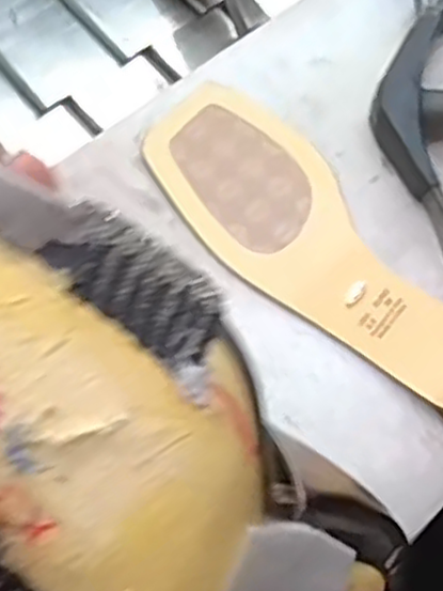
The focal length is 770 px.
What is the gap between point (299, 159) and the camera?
15.75 inches

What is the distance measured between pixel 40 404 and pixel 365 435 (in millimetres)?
226

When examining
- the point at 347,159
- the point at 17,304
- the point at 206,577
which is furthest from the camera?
the point at 347,159

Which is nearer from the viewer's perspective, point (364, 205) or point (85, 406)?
point (85, 406)

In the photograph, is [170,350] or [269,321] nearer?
[170,350]

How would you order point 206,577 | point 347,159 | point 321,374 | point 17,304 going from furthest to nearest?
point 347,159, point 321,374, point 206,577, point 17,304

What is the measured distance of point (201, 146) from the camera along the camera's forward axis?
40.4 centimetres

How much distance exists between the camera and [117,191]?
1.305 ft

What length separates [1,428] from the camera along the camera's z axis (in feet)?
0.475

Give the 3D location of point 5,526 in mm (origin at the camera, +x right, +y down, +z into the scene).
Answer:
(-40, 43, 146)

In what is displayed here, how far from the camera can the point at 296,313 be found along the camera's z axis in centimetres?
36.6

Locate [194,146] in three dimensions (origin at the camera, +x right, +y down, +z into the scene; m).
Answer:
(-0.014, -0.078, 0.403)

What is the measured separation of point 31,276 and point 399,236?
26.9cm

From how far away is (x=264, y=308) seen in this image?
36.8 centimetres

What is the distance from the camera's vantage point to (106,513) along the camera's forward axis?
0.152m

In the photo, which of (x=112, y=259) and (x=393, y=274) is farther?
(x=393, y=274)

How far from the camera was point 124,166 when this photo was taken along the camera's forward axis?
40.5 centimetres

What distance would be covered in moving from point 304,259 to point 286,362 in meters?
0.053

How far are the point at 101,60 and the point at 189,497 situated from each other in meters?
0.403

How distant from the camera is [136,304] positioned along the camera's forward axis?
0.505ft

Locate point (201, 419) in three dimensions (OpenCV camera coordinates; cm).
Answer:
(-0.4, 2.5, 15.9)

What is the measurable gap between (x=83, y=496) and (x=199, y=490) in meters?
0.024
